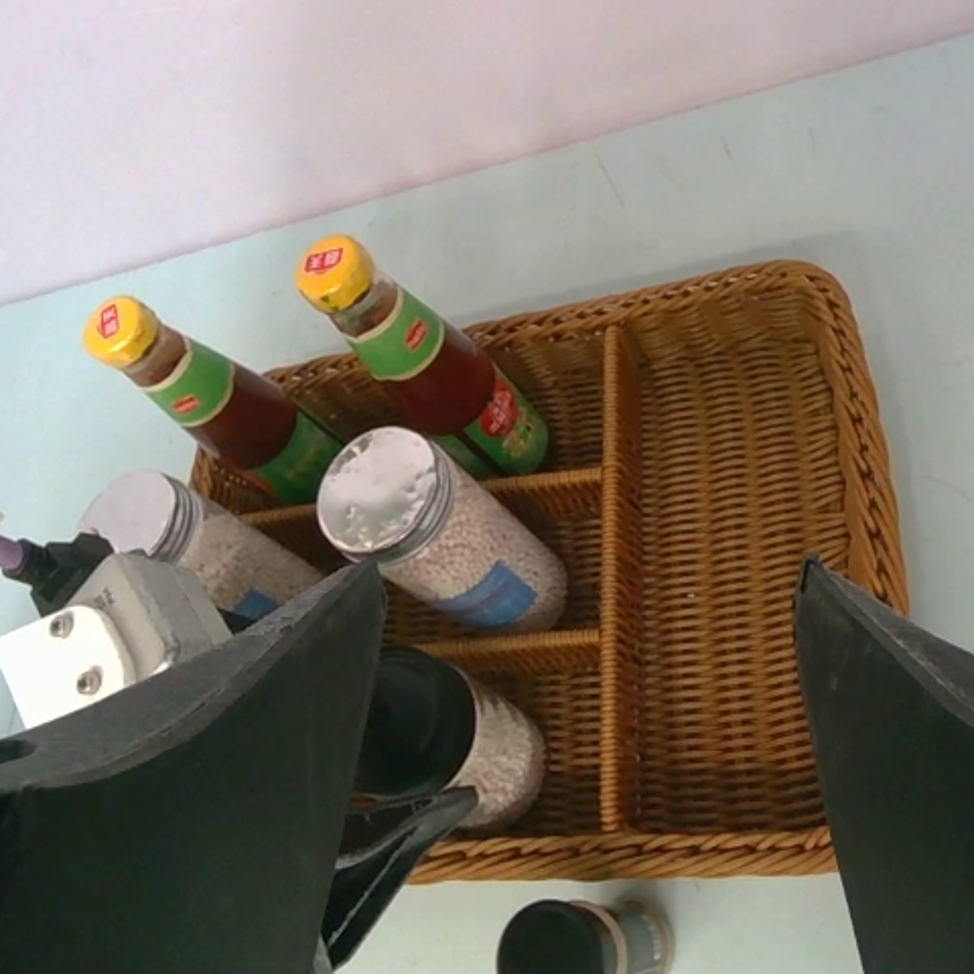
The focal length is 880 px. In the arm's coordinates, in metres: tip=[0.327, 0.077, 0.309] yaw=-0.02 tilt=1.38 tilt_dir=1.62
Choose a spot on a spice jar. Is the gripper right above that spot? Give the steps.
Spice jar: pixel (410, 518)
Going straight down, the gripper lands at: (819, 805)
Error right in the picture ≈ -0.128 m
Error up in the picture ≈ 0.095 m
Picture right, in the arm's axes = (cos(yaw), sin(yaw)) = (cos(-0.02), sin(-0.02)) = (1.000, -0.020)
Picture up, in the arm's axes = (-sin(yaw), cos(yaw)) = (0.020, 1.000)
Move = error right * picture right + error up * picture up = -0.128 * (1.000, -0.020) + 0.095 * (0.020, 1.000) = (-0.126, 0.098) m
Goal = tip + move = (0.327, 0.077) + (-0.126, 0.098) = (0.201, 0.175) m
Distance to move = sqrt((-0.126)^2 + 0.098^2) = 0.160 m
Lined up (within 0.02 m)? 0.160 >= 0.02, so no
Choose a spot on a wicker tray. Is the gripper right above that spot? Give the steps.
Wicker tray: pixel (697, 384)
Going straight down, the gripper lands at: (819, 805)
Error right in the picture ≈ -0.041 m
Error up in the picture ≈ 0.230 m
Picture right, in the arm's axes = (cos(yaw), sin(yaw)) = (cos(-0.02), sin(-0.02)) = (1.000, -0.020)
Picture up, in the arm's axes = (-sin(yaw), cos(yaw)) = (0.020, 1.000)
Move = error right * picture right + error up * picture up = -0.041 * (1.000, -0.020) + 0.230 * (0.020, 1.000) = (-0.036, 0.231) m
Goal = tip + move = (0.327, 0.077) + (-0.036, 0.231) = (0.291, 0.308) m
Distance to move = sqrt((-0.036)^2 + 0.231^2) = 0.234 m
Lined up (within 0.02 m)? 0.234 >= 0.02, so no
